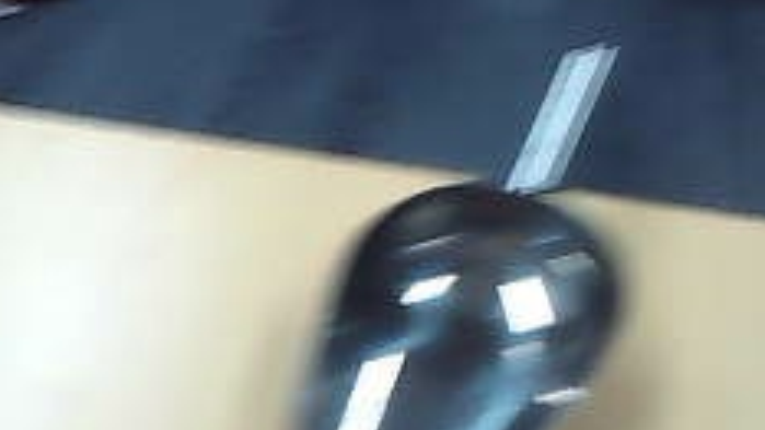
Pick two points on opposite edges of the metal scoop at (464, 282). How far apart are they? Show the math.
Real size ~ 11.5 cm
Endpoints: (361, 239), (606, 342)
Apparent size = sqrt((606 - 361)**2 + (342 - 239)**2) = 266 px
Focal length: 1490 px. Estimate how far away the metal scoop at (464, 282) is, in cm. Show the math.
Depth = focal length * real size / apparent size = 1490 * 11.5 / 266 = 64.4 cm
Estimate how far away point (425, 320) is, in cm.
64.4
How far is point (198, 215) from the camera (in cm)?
72.4
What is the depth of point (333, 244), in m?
0.716
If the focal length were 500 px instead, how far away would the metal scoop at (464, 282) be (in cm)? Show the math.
Depth = focal length * real size / apparent size = 500 * 11.5 / 266 = 21.6 cm
